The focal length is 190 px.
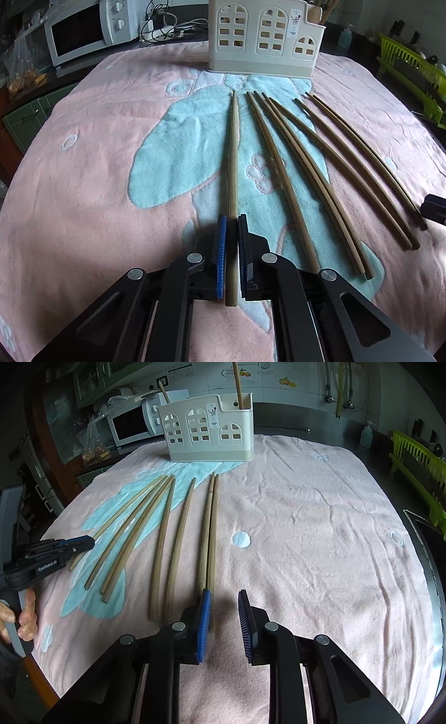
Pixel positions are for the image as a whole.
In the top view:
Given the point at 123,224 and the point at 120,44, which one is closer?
the point at 123,224

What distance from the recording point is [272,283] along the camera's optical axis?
0.072m

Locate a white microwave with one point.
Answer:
(85, 29)

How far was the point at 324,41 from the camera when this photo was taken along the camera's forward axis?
2.356 feet

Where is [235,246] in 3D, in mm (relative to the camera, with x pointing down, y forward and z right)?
(42, 117, 8)

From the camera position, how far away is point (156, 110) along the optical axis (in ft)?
0.690

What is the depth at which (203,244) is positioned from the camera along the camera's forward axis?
9.7 cm

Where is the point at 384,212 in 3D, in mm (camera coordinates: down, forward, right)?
(33, 132, 150)

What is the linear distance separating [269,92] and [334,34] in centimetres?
109.6

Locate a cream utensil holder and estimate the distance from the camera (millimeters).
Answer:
(262, 41), 235 millimeters

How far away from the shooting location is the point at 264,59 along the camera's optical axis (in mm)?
261

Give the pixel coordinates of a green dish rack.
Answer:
(424, 78)

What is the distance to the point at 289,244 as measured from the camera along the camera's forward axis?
126 millimetres

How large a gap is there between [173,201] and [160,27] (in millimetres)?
796

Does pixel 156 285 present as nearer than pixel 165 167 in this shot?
Yes

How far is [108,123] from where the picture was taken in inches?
7.77

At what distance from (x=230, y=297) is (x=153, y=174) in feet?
0.367

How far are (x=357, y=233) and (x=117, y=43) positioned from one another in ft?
2.801

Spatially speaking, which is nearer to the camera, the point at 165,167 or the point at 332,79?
the point at 165,167

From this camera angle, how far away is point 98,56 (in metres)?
0.482
